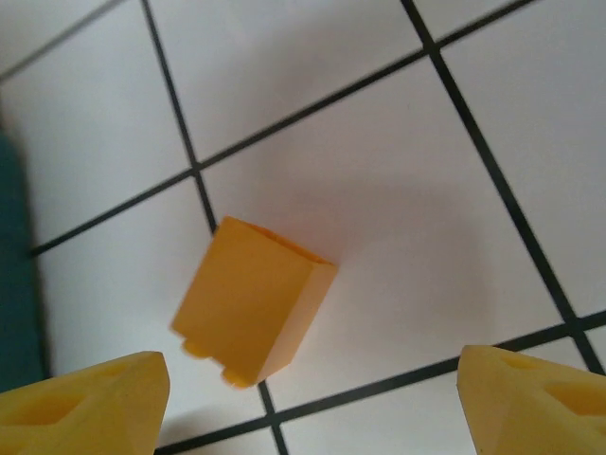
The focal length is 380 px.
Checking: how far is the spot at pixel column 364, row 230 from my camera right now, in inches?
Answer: 5.1 inches
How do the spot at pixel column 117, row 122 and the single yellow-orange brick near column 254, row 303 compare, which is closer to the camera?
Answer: The single yellow-orange brick near column 254, row 303
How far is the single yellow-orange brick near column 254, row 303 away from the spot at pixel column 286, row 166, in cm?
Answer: 5.8 centimetres
